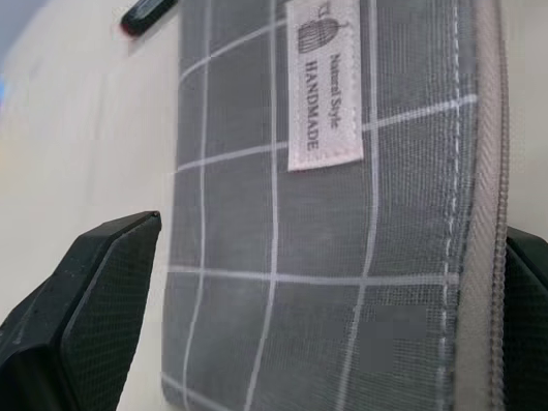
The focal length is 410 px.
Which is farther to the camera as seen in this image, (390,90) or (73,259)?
(390,90)

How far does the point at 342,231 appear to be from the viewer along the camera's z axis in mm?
102

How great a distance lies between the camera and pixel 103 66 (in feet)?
1.17

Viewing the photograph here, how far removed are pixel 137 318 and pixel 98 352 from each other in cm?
1.8

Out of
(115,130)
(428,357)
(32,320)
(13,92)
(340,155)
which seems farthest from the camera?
(13,92)

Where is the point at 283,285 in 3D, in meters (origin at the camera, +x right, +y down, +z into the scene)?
(0.003, 0.022, 0.115)

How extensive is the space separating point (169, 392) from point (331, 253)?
8.8 cm

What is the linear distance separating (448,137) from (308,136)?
3.8cm

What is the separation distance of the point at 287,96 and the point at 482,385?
0.280 feet

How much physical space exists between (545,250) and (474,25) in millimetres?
50

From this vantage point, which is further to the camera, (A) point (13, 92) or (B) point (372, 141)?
(A) point (13, 92)

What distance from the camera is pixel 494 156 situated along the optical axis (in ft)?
0.27

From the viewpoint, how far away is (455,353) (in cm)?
7.8

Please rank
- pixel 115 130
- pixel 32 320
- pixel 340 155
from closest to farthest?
1. pixel 32 320
2. pixel 340 155
3. pixel 115 130

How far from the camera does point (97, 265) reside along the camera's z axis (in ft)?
0.23

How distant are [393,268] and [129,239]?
0.06m

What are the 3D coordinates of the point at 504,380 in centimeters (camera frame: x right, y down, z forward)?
(4.1, 3.1, 7.5)

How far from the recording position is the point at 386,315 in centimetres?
8.9

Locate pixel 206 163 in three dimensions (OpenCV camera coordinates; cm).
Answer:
(-2.5, -1.6, 15.0)

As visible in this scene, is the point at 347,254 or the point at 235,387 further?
the point at 235,387

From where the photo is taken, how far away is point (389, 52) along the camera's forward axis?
0.10 meters

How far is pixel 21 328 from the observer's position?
58mm

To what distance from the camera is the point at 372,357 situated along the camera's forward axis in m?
0.09
